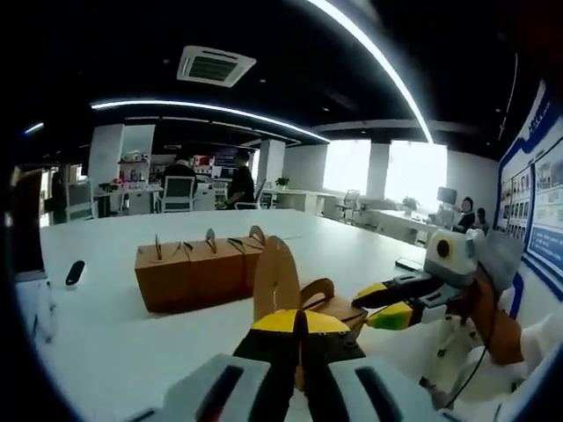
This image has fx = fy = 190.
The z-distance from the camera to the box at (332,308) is 0.19 meters.
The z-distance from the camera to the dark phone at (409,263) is 0.54 meters.
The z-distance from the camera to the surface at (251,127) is 4.71 meters.
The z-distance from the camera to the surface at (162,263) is 0.22 meters.
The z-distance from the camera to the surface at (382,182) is 4.25 meters.
